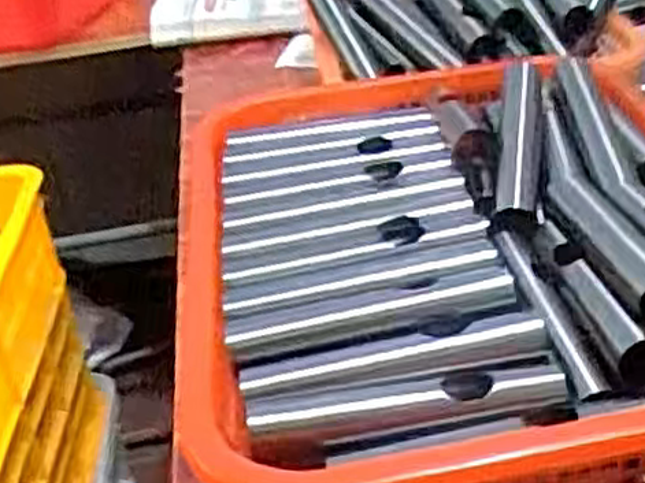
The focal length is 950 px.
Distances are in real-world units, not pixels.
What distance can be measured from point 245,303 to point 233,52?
616mm

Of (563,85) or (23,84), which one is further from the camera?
(23,84)

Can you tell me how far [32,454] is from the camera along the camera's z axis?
88.3 centimetres

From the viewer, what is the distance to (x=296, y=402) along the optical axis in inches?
16.65

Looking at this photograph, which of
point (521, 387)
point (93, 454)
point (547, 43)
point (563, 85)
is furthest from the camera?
point (93, 454)

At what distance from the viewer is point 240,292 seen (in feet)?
1.617

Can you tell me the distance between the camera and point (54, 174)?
52.18 inches

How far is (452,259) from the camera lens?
1.596 feet

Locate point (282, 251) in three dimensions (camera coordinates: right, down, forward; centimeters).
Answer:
(-2.1, 0.5, 51.4)

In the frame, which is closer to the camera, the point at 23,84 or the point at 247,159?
the point at 247,159

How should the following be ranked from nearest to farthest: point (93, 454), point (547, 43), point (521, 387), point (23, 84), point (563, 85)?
point (521, 387) → point (563, 85) → point (547, 43) → point (93, 454) → point (23, 84)

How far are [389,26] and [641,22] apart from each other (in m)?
0.339

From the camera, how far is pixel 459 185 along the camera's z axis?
0.538 meters

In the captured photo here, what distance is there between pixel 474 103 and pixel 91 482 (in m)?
0.596

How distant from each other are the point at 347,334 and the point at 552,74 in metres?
0.265

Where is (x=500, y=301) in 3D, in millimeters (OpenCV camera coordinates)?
(86, 29, 451)

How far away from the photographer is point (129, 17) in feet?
3.956

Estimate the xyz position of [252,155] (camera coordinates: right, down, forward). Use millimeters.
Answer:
(-45, -56, 627)

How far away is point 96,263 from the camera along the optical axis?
177.7cm

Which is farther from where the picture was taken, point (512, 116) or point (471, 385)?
point (512, 116)

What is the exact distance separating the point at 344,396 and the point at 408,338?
0.045 m

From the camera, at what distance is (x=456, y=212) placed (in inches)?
20.50

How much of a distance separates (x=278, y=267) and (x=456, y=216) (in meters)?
0.101
